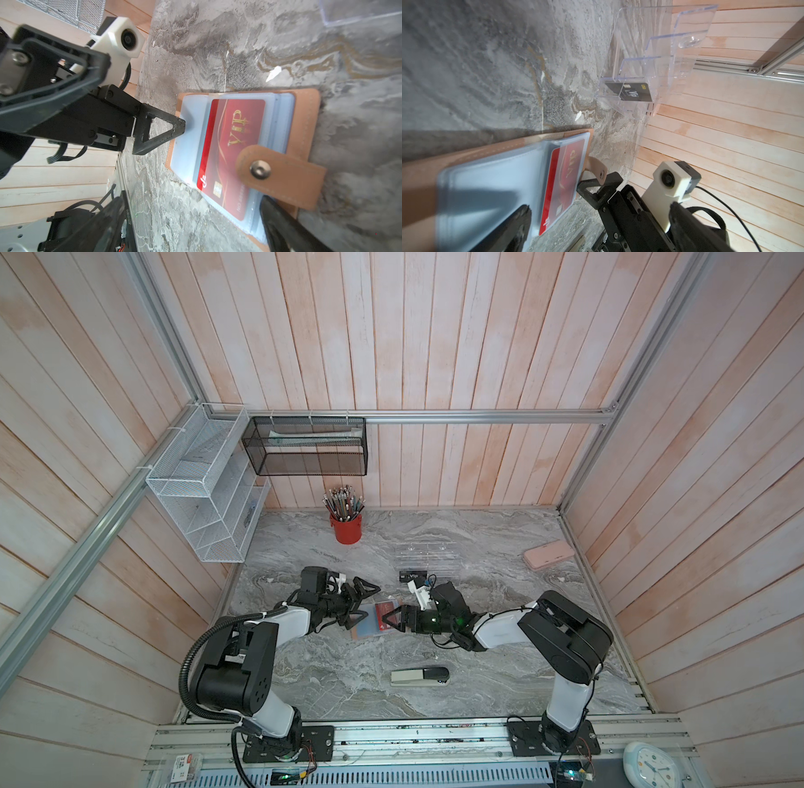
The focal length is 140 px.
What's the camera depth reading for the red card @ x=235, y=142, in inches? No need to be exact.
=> 5 in
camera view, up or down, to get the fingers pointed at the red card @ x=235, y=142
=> up
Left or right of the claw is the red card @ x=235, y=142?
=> right
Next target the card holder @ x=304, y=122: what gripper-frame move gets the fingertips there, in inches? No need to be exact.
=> 3 in to the right; 2 in up; 1 in forward
